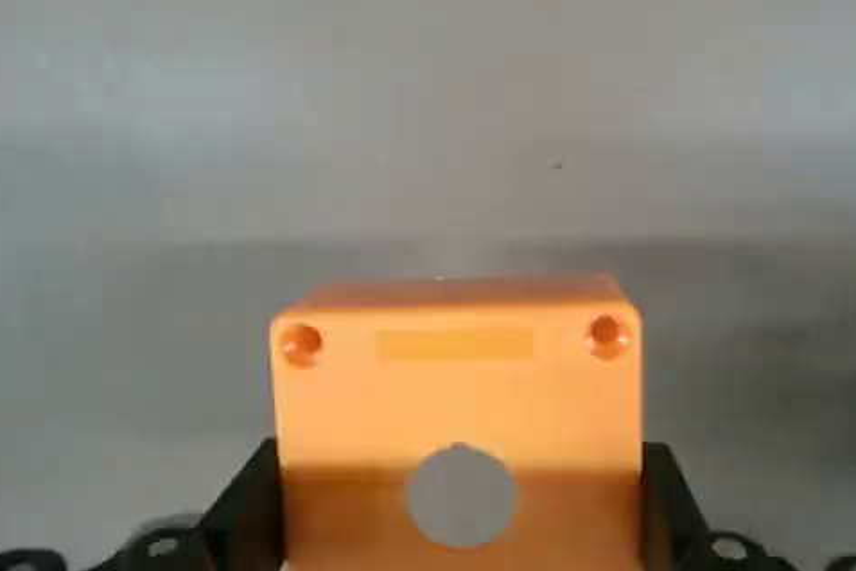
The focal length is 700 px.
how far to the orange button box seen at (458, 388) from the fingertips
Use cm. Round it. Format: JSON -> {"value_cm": 3}
